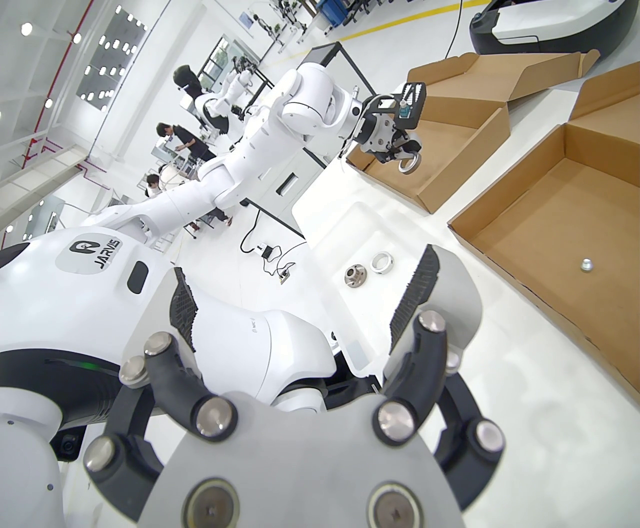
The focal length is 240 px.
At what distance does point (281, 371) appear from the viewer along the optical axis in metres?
0.469

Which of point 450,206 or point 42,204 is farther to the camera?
point 42,204

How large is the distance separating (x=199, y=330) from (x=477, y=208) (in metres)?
0.497

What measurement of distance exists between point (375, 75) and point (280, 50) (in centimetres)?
283.7

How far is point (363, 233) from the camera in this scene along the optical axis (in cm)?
60.5

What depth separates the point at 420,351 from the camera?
6.9 centimetres

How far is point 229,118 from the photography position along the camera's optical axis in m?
1.866

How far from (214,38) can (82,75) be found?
8.868ft

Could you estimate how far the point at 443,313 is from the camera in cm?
7.9

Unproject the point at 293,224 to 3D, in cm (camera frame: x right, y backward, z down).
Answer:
(-7.4, -121.4, -16.0)

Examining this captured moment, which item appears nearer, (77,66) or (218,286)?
(218,286)

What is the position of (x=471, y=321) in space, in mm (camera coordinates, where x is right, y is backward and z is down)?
(55, -78, 22)

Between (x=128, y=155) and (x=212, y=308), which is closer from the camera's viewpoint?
(x=212, y=308)

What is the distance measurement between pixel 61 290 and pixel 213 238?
422.0 centimetres

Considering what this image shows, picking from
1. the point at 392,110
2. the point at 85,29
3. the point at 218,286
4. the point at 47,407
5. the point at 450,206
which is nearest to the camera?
the point at 47,407

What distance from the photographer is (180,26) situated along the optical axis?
4.242 metres

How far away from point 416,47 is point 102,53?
18.811 feet

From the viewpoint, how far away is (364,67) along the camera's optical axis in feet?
9.097

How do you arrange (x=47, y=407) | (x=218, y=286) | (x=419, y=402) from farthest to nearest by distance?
(x=218, y=286)
(x=47, y=407)
(x=419, y=402)

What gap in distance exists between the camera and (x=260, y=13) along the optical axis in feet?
13.598

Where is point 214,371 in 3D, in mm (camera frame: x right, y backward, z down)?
(-156, -401, 192)

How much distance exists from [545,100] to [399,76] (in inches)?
90.28

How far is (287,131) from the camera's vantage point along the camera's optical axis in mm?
449
